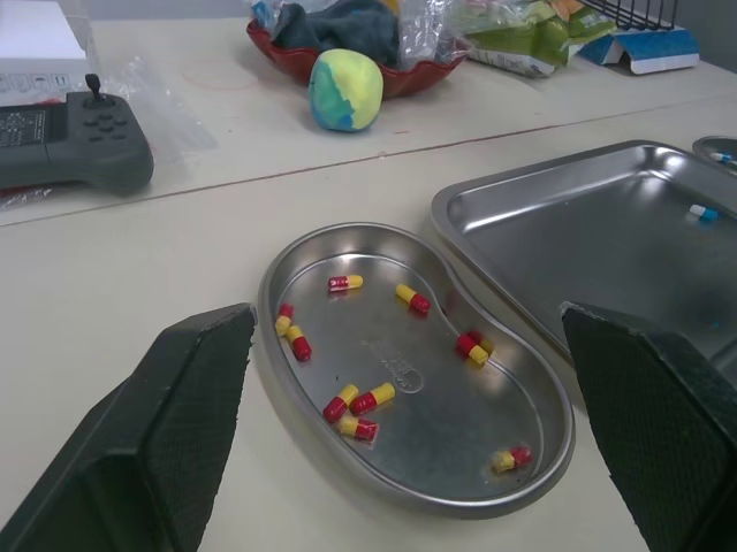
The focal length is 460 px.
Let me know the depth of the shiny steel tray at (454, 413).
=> 21.5 cm
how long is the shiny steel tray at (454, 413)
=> 16.5 cm
